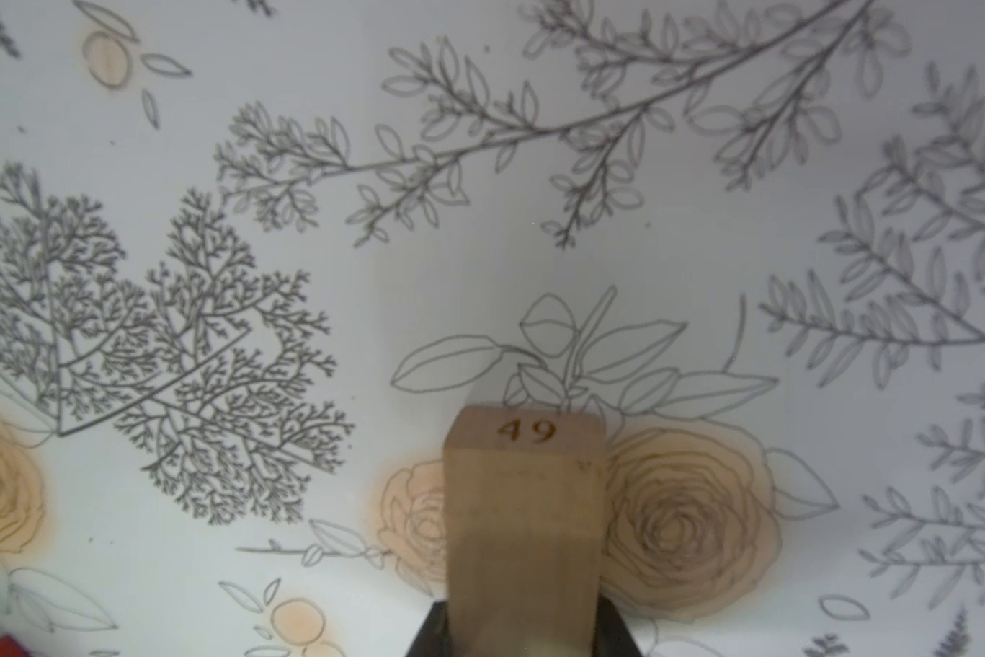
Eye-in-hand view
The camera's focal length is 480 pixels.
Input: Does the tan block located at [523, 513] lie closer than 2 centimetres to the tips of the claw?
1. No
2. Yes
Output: 1
